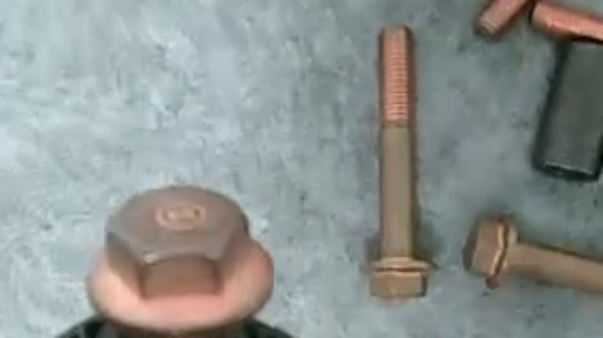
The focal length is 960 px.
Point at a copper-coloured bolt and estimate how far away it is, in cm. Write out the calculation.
Location: (398, 277)
Opposite edges: (400, 26), (400, 298)
Size in the image = 298 − 26 = 272 px
Physical size ≈ 7.5 cm
Depth = focal length × physical size / size in the image = 960 × 7.5 / 272 = 26.5 cm
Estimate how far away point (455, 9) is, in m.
0.27
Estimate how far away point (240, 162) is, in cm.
27.5
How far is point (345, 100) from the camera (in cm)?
27.3
